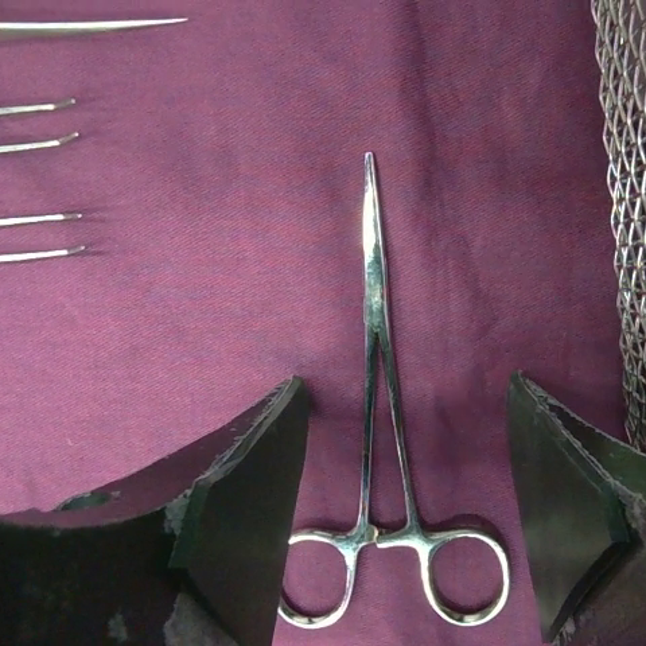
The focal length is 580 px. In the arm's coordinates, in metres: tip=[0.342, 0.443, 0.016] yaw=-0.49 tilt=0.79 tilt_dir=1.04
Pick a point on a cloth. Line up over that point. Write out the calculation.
Cloth: pixel (39, 373)
Where the gripper would land: (405, 389)
Offset right in the picture ~ -0.095 m
Offset up in the picture ~ 0.004 m
Picture right, in the arm's axes = (cos(yaw), sin(yaw)) = (cos(-0.49), sin(-0.49)) = (0.882, -0.471)
Picture up, in the arm's axes = (-sin(yaw), cos(yaw)) = (0.471, 0.882)
Move = offset right * picture right + offset up * picture up = -0.095 * (0.882, -0.471) + 0.004 * (0.471, 0.882) = (-0.082, 0.048) m
New position = tip + move = (0.342, 0.443) + (-0.082, 0.048) = (0.260, 0.491) m
Length of the move = sqrt((-0.082)**2 + 0.048**2) = 0.095 m
Lined up before moving (within 0.02 m)? 0.095 >= 0.02, so no
